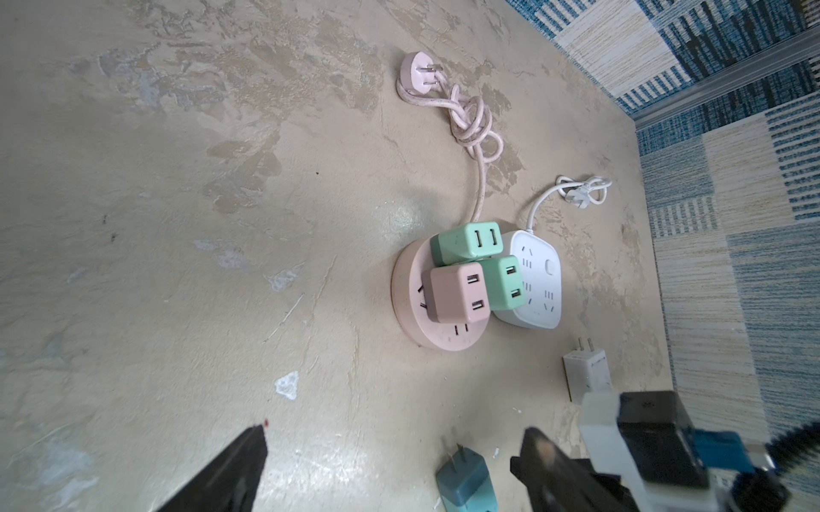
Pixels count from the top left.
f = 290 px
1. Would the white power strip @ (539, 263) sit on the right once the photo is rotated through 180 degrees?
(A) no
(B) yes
(A) no
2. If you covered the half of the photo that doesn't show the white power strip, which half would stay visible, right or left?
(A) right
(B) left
(A) right
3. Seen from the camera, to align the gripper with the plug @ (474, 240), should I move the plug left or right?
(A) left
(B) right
(A) left
